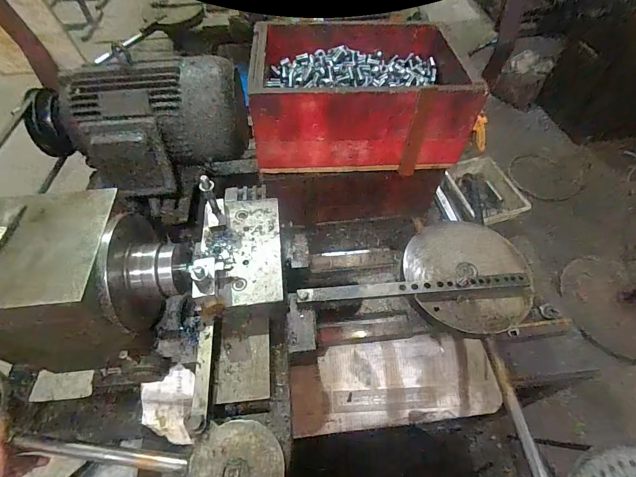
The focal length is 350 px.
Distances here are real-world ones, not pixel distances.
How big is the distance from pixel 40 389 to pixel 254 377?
0.443 meters

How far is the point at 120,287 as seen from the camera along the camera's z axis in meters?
0.413

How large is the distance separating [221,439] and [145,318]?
18.3cm

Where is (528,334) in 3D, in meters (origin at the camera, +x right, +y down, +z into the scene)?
(0.374, 0.170, 0.625)

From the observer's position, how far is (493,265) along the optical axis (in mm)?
550

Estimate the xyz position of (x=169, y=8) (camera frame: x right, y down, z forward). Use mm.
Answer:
(-470, -727, 1115)

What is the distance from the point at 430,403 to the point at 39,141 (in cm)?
83.8

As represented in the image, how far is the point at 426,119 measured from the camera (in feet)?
1.815

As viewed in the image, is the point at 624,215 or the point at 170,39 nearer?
the point at 170,39

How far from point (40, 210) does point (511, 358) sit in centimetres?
74.3

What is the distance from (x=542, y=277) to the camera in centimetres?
151.1

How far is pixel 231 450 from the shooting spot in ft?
1.267

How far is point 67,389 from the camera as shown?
639mm

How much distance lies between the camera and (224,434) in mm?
395

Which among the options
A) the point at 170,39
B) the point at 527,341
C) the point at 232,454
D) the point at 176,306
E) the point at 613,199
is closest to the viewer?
the point at 232,454

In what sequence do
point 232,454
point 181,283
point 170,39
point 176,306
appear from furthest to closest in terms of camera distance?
point 170,39 > point 176,306 > point 181,283 > point 232,454

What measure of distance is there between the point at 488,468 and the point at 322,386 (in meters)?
0.286

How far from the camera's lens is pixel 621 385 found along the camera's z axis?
1411 millimetres

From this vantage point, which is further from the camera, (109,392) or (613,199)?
(613,199)

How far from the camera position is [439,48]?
0.655 metres

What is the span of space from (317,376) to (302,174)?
13.87 inches

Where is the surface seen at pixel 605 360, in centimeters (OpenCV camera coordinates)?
(116.6, 49.3, 142.9)
